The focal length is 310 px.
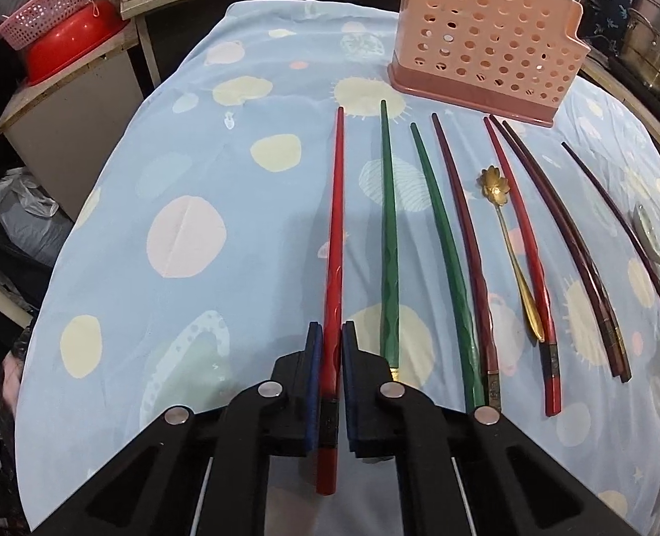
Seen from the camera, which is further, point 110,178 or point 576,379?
point 110,178

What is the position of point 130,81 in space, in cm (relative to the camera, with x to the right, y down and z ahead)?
(-40.2, -36.6, 43.0)

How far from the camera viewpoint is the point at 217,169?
17.6 cm

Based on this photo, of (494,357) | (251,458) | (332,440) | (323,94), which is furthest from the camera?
(323,94)

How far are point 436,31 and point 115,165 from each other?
27.4 centimetres

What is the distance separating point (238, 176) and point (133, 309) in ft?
0.324

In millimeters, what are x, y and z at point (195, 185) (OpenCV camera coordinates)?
(-82, -50, 169)

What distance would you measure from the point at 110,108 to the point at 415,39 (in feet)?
1.959

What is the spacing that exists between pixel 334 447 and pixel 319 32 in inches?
15.47

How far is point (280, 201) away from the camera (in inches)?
6.59

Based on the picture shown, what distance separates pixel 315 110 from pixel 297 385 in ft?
0.662

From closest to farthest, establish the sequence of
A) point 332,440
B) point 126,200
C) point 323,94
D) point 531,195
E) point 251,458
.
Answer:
point 251,458 < point 332,440 < point 126,200 < point 531,195 < point 323,94

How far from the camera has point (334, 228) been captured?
0.159 meters

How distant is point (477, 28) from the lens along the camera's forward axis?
6.58 inches

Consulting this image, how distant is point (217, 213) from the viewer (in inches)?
6.32

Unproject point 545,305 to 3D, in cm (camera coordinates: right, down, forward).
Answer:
(12.2, 2.3, 14.2)

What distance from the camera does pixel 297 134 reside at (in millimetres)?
195

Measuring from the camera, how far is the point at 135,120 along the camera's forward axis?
0.208 meters

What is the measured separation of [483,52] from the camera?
18.7cm

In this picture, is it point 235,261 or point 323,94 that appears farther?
point 323,94

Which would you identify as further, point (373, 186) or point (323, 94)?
point (323, 94)

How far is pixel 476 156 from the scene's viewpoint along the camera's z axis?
0.657 feet

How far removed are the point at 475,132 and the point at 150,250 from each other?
0.250m
